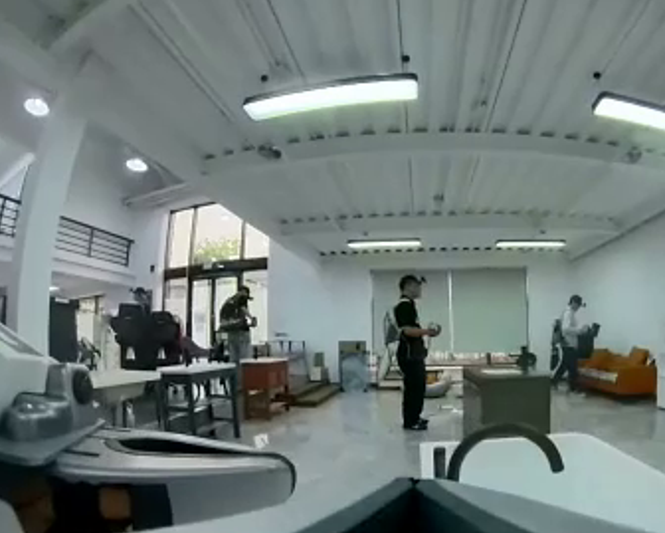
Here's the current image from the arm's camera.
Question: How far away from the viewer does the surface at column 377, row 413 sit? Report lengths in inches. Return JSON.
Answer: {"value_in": 141.7}

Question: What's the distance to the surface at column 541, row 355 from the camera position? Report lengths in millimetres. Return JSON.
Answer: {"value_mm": 4106}

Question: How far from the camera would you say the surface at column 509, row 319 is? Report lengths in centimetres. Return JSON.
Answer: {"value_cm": 442.7}

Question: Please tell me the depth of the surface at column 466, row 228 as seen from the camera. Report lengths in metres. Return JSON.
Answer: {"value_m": 4.116}

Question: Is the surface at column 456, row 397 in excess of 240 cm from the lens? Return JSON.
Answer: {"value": true}

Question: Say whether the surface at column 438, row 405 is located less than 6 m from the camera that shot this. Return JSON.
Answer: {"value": true}

